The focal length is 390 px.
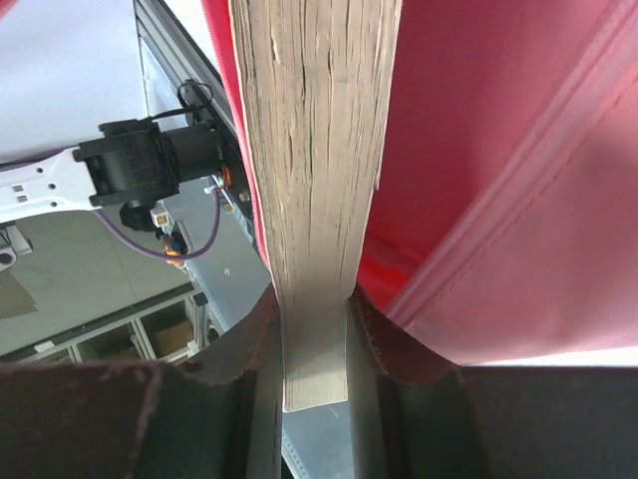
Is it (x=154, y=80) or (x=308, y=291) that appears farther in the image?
(x=154, y=80)

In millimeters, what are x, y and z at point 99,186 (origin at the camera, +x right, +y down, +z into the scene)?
(-219, -56, 388)

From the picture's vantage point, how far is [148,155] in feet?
1.33

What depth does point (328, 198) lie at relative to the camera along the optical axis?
0.11 metres

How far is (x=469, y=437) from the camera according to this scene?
3.5 centimetres

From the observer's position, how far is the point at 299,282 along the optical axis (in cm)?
11.8

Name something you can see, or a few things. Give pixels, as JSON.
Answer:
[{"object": "pink bag fabric", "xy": [518, 191]}]

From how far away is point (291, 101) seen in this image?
0.09 metres

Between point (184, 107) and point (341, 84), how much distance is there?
461 millimetres

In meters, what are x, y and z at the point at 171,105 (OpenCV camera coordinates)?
(-0.228, -0.215, 0.609)

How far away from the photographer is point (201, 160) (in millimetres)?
451

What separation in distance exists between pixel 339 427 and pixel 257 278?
0.22 meters

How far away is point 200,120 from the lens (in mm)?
480

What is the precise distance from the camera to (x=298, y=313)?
4.88 inches

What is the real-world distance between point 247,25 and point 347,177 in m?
0.04

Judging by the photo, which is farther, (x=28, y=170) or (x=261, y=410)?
(x=28, y=170)

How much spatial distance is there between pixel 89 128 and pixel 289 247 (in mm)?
766

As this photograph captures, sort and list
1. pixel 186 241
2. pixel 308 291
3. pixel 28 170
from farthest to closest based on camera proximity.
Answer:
pixel 186 241, pixel 28 170, pixel 308 291
